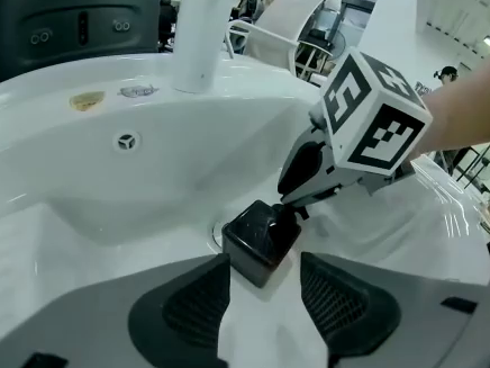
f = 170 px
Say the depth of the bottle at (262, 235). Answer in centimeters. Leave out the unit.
18.8
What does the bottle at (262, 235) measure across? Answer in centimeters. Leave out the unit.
7.2
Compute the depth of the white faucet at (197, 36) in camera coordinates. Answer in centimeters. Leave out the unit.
14.0
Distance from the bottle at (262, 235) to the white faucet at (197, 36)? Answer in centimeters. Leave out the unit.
22.6
